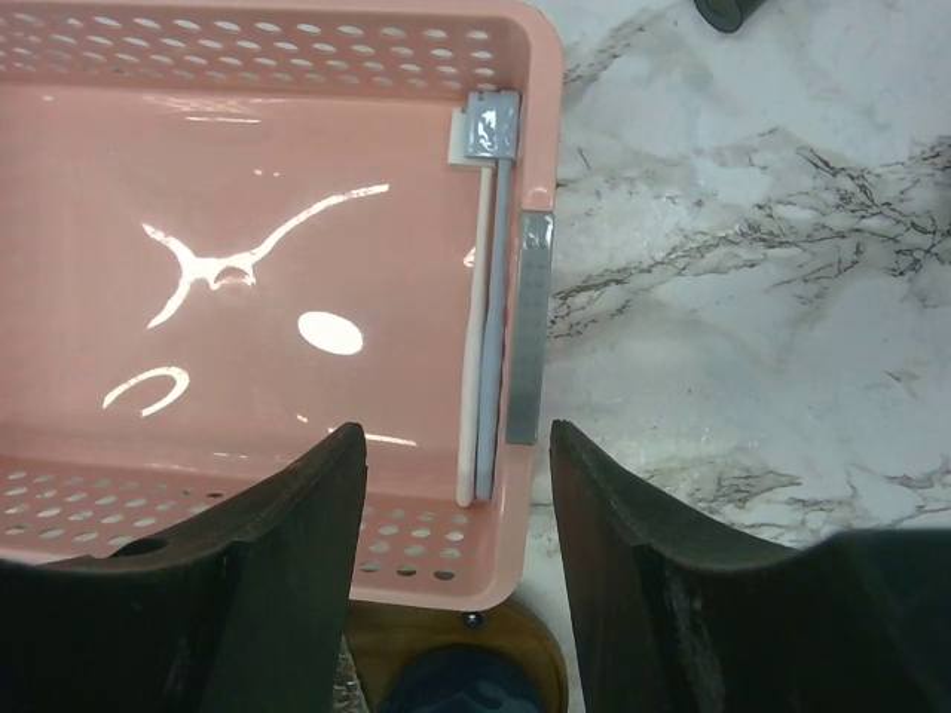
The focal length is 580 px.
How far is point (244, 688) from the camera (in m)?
0.074
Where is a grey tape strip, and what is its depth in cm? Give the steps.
Position in the image: (523, 327)
Edge pixels: (521, 443), (538, 213)
Size in the image = √((538 − 521)² + (443 − 213)²) = 231 px
Real size ≈ 7.8 cm
Distance from the camera = focal length × real size ÷ size in the image = 580 × 7.8 ÷ 231 = 19.6 cm
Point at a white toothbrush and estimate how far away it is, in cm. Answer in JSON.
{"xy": [473, 343], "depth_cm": 26.9}
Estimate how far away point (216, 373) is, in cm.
29.4
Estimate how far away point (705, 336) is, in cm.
27.4
